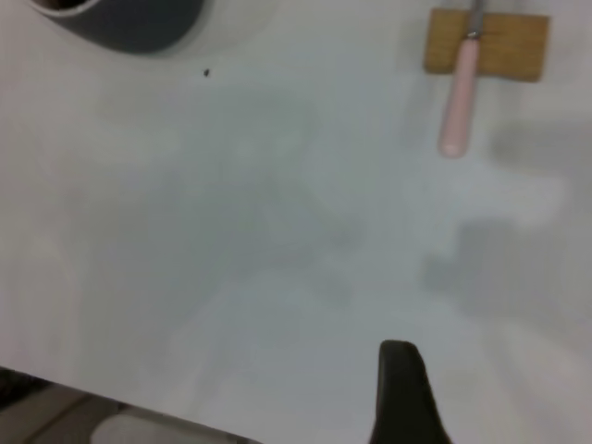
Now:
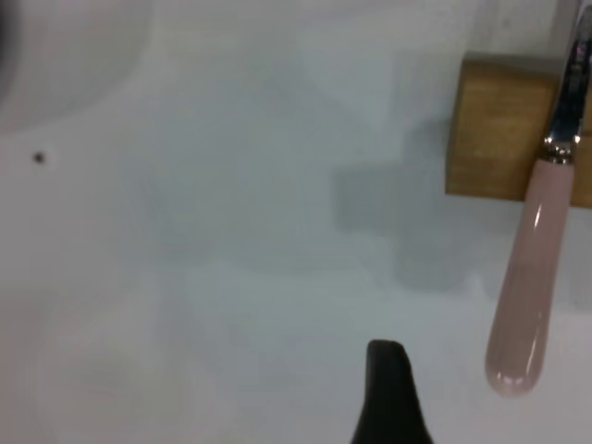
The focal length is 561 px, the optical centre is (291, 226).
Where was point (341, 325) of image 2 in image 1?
[363, 180]
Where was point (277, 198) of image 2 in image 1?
[335, 98]
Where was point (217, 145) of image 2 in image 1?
[306, 67]
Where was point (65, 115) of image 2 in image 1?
[223, 49]
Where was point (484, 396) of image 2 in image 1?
[445, 228]
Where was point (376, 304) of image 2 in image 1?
[385, 166]
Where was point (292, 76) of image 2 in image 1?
[353, 29]
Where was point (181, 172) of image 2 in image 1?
[283, 83]
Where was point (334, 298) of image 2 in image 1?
[360, 162]
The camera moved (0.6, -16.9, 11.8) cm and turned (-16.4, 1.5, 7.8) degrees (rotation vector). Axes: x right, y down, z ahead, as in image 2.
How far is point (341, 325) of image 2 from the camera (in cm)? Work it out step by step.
In image 1: (363, 180)
Lens distortion: small
Without the rotation = (363, 180) rotated by (16.4, -1.5, -7.8) degrees = (334, 1)
Parallax in y = 1 − 325 = -324 px
Pixels from centre = 1 − 226 = -225 px
Depth = (focal length × move down − pixels from centre × move ahead) / parallax = (561 × (-16.9) − (-225) × 11.8) / (-324) = (-9480.9 − (-2655)) / (-324) = -6825.9 / (-324) = 21.1 cm
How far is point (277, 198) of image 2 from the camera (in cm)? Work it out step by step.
In image 1: (335, 98)
Lens distortion: small
Without the rotation = (335, 98) rotated by (16.4, -1.5, -7.8) degrees = (293, -92)
Parallax in y = -92 − 198 = -290 px
Pixels from centre = -92 − 226 = -318 px
Depth = (focal length × move down − pixels from centre × move ahead) / parallax = (561 × (-16.9) − (-318) × 11.8) / (-290) = (-9480.9 − (-3752.4)) / (-290) = -5728.5 / (-290) = 19.8 cm
